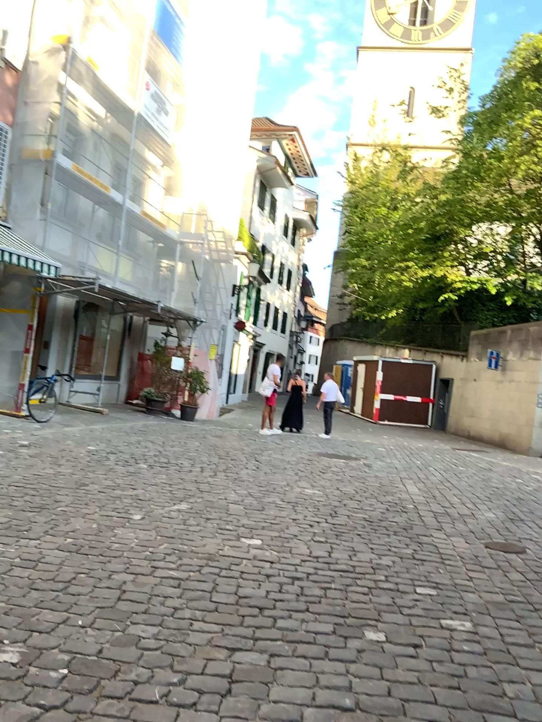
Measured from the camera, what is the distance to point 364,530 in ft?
16.2

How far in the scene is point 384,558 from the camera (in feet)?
13.6

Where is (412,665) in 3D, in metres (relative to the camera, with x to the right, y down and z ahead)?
(0.61, 1.34, 2.57)

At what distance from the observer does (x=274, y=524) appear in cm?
474

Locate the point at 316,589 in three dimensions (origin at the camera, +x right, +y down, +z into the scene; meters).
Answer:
(0.26, 1.33, 3.37)

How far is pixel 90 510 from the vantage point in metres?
4.44

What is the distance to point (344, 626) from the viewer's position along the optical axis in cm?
288

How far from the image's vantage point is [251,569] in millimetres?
3619

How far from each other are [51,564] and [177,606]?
3.05ft

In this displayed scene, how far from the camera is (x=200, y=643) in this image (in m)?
2.60

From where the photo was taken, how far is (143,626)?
2738 mm

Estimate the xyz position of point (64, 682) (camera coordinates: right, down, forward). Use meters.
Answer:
(-0.76, 1.22, 2.22)

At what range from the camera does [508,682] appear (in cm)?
251

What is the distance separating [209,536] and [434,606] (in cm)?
163
